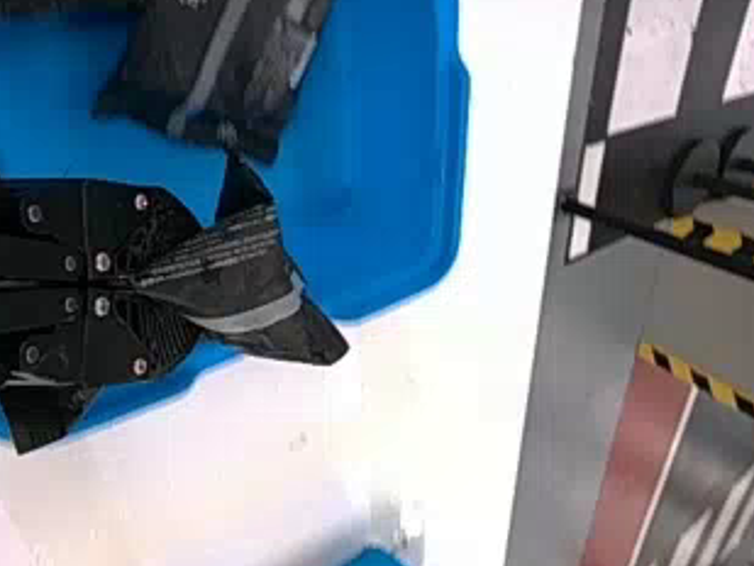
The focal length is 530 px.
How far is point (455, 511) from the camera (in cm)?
58.5
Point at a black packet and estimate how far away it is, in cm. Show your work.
Position in the image: (208, 81)
Endpoints: (136, 32), (300, 79)
Size in pixels = √((300 − 136)² + (79 − 32)²) = 171 px
Actual size ≈ 7.4 cm
Depth = focal length × actual size / size in pixels = 530 × 7.4 / 171 = 22.9 cm
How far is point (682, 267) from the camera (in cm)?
226.3
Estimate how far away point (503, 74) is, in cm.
36.7
